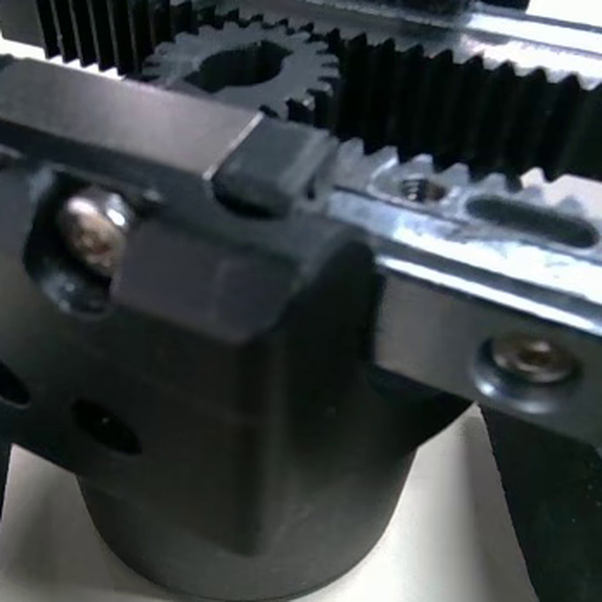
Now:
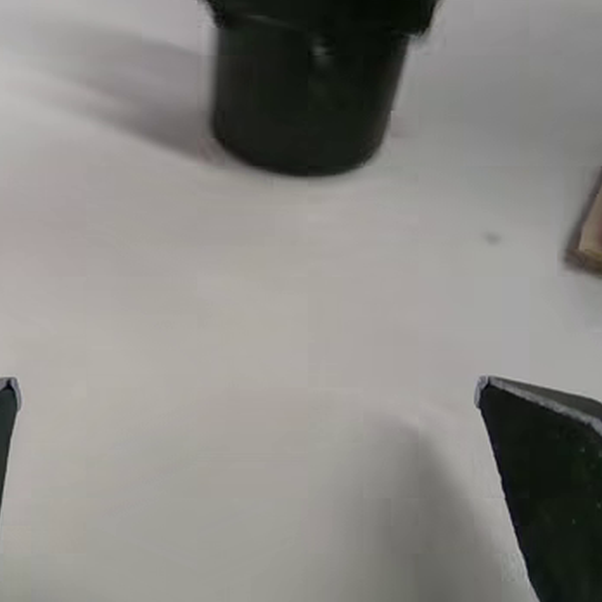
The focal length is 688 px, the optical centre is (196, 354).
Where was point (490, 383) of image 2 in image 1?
on the gripper
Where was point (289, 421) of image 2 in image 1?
out of view
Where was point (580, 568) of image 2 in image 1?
on the gripper
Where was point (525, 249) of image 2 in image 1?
out of view
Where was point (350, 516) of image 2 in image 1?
out of view
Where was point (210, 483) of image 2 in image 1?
out of view
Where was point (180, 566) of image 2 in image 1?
out of view
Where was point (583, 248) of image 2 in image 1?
out of view
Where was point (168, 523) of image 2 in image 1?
out of view
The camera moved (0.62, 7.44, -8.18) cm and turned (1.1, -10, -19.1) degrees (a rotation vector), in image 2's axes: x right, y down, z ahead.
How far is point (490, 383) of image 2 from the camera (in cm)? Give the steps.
Match in image 1: it moves with the camera, so can't triangulate
Depth by eye ≈ 9.9 cm
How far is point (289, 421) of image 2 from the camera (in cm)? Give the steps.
Match in image 1: out of view, so can't triangulate
Depth by eye ≈ 11.8 cm
